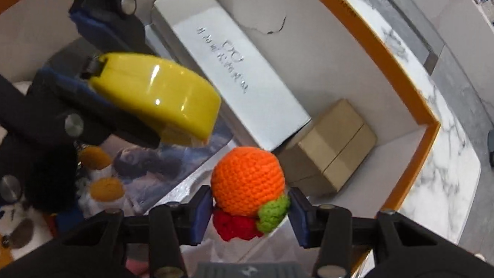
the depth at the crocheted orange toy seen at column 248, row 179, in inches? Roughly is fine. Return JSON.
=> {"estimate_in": 5}
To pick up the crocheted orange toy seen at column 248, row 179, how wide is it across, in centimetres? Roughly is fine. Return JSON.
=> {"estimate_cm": 3}
